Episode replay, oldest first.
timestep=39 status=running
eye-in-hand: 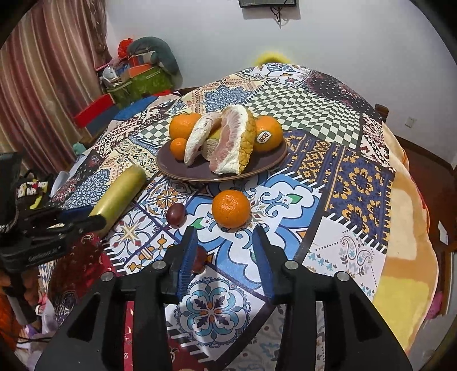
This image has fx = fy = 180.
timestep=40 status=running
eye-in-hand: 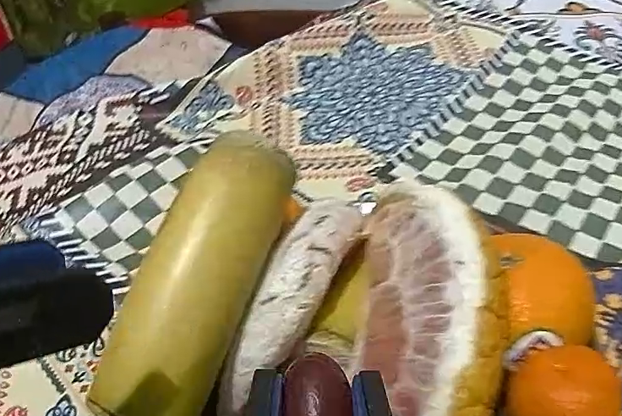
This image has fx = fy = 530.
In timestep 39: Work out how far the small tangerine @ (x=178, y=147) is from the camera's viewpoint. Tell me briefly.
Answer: Approximately 237 millimeters.
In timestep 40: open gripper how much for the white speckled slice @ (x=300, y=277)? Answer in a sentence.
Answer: I'd estimate 21 millimeters.
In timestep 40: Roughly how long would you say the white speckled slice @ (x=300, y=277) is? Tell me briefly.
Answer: Roughly 89 millimeters.
